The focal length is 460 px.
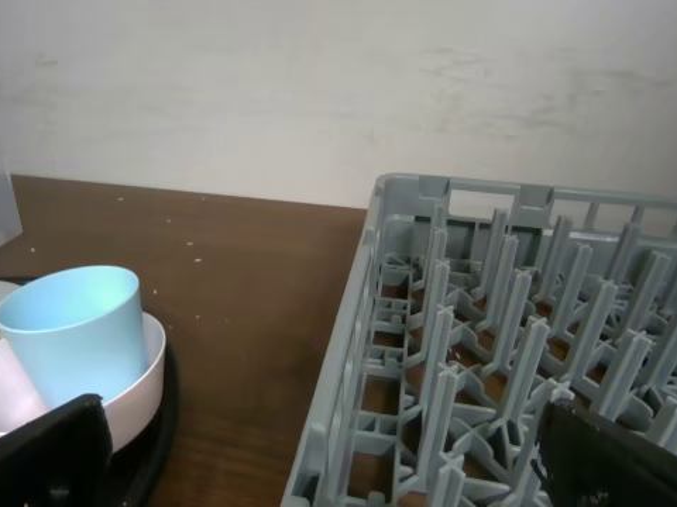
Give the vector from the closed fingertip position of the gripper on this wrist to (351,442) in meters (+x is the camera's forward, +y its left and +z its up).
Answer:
(0.176, -0.011, -0.077)

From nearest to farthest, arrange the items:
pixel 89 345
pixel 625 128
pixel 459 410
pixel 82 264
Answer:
pixel 89 345
pixel 459 410
pixel 82 264
pixel 625 128

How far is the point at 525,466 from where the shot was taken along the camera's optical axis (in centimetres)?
24.4

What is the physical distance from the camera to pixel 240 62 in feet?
1.873

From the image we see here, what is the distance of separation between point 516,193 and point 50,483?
0.397 meters

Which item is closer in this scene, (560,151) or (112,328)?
(112,328)

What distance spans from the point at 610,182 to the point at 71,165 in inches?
29.43

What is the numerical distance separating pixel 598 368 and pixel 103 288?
1.192 ft

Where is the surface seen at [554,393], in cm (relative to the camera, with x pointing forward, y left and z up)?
(32.2, -15.1, -9.8)

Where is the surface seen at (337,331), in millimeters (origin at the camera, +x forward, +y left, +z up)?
(239, 1, -41)

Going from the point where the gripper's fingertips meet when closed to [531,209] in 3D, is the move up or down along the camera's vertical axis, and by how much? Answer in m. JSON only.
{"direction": "up", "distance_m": 0.074}

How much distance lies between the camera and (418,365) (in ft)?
1.127

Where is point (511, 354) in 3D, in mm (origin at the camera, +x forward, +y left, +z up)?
(347, -130, -76)

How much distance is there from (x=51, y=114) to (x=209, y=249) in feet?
1.166

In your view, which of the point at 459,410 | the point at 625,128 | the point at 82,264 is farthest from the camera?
the point at 625,128

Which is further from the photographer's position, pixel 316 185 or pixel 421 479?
pixel 316 185

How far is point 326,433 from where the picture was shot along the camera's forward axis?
186 mm

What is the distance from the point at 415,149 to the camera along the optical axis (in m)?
0.589

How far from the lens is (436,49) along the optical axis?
531 millimetres

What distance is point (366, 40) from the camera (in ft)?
1.763

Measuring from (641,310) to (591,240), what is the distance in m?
0.076

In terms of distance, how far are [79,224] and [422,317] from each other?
1.455 feet

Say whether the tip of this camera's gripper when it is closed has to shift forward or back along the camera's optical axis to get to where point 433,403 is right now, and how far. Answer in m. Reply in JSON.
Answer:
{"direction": "forward", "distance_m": 0.138}

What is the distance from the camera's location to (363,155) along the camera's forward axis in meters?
0.602

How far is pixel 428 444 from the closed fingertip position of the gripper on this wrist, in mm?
174

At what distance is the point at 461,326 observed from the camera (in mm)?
376

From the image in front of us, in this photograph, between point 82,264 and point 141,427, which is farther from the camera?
point 82,264
